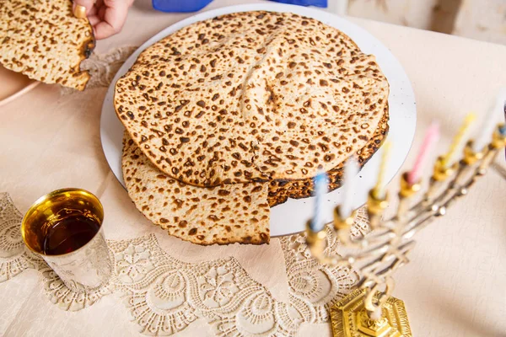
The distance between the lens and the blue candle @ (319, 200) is 18.5 in.
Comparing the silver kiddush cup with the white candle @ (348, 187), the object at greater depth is the silver kiddush cup.
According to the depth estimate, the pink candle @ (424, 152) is 17.3 in from the camera.
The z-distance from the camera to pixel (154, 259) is 28.6 in.
